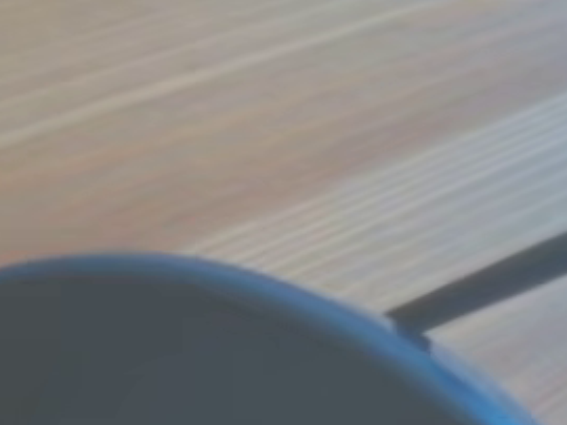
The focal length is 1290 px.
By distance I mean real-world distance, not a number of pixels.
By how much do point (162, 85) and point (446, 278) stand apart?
7.8cm

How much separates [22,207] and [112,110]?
0.109 ft

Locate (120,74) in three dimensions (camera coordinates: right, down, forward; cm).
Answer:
(-3.7, -3.1, 28.8)

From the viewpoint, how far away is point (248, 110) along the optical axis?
0.975 feet

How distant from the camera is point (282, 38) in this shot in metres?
0.311

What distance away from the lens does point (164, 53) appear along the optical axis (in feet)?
0.970

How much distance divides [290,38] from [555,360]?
0.097 meters

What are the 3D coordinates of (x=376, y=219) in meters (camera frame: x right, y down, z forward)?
(0.021, 0.002, 0.297)

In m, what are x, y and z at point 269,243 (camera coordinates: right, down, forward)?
(-0.003, 0.007, 0.283)

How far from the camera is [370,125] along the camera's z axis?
309 millimetres

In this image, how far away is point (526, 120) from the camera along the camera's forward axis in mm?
328

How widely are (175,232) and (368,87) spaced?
0.224 feet

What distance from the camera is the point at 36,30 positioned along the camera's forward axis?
0.935 feet

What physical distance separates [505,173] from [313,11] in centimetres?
6.1

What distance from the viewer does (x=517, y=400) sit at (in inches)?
11.34

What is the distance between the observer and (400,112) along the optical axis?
1.030ft

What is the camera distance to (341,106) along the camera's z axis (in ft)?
1.011
